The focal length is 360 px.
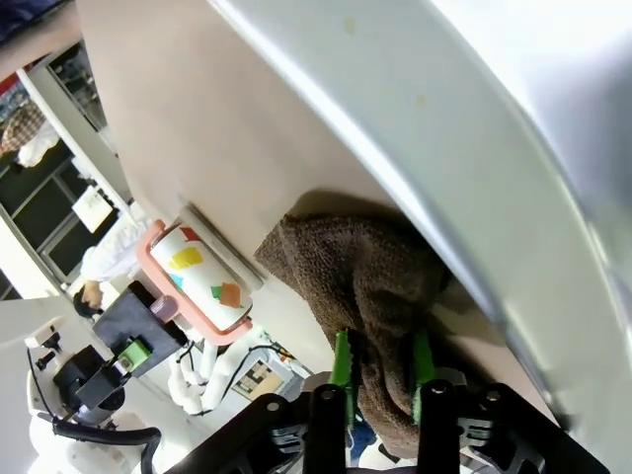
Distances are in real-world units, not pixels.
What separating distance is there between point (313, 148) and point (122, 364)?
1.051 feet

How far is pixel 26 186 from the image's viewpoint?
167.65 inches

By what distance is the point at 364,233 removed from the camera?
11.3 cm

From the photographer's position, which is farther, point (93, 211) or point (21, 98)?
point (93, 211)

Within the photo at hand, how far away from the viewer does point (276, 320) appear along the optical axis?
517 millimetres

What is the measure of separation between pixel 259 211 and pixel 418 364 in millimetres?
129

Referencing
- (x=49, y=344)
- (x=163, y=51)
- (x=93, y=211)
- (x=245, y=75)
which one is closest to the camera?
(x=245, y=75)

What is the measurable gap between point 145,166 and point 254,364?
2.710m

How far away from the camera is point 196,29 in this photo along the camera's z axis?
0.341 feet

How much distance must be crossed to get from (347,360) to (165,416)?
494.1cm

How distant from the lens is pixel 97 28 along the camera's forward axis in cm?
15.7

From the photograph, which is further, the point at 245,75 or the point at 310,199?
the point at 310,199

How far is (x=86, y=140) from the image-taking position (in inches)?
52.64

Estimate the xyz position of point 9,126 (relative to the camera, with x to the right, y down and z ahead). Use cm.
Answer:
(-370.2, -148.7, 310.8)

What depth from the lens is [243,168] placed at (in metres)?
0.171

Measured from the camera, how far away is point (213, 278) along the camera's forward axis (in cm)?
30.5

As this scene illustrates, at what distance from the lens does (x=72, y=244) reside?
4722 millimetres

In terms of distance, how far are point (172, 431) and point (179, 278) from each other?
14.876 feet

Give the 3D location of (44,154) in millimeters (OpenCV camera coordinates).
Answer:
(-4122, -1449, 4383)

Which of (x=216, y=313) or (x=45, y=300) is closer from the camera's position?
(x=216, y=313)

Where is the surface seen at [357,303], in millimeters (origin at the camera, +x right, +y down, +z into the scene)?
(16, 19, 121)

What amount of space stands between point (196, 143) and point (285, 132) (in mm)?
90

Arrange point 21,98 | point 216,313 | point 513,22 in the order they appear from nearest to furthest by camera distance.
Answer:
1. point 513,22
2. point 216,313
3. point 21,98
